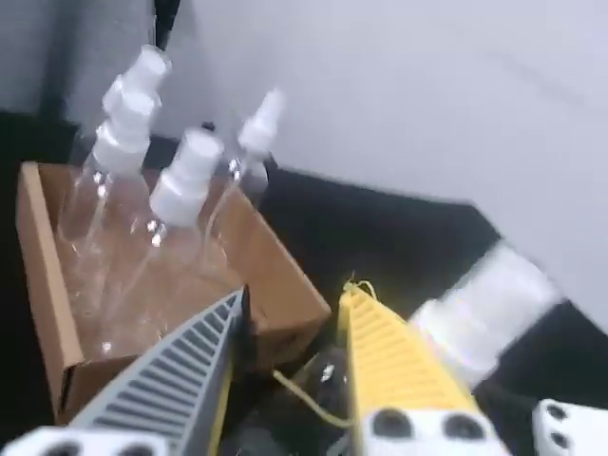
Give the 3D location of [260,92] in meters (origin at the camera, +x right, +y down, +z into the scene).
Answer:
(-0.104, -0.401, 1.335)

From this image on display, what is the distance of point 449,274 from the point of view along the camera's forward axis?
528mm

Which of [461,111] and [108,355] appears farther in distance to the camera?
[461,111]

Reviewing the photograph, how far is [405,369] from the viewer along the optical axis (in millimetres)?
94

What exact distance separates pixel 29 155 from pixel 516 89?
0.768m

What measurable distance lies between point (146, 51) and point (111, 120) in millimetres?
61

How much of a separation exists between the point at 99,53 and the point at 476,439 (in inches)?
22.61

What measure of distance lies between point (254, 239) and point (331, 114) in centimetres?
84.9

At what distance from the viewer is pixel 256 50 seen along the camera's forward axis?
1334mm

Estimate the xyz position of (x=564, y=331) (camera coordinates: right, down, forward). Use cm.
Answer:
(34.1, 13.7, 54.6)

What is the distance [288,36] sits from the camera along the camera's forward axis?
4.022 feet

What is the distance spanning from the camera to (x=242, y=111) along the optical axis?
1363 millimetres

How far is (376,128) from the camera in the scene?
1013 millimetres

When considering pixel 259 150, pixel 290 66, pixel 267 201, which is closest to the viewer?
pixel 259 150

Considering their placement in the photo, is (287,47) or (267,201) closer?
(267,201)

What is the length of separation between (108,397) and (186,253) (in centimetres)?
14.0

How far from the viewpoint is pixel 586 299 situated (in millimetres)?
700

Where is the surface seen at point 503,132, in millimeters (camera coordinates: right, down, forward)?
(386, -166, 801)

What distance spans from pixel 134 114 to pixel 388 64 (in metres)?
0.885

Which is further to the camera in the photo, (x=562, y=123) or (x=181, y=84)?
(x=181, y=84)

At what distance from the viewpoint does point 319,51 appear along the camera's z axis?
113.5 cm

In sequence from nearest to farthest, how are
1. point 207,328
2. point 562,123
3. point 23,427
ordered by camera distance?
point 207,328
point 23,427
point 562,123

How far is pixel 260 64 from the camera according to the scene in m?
1.324
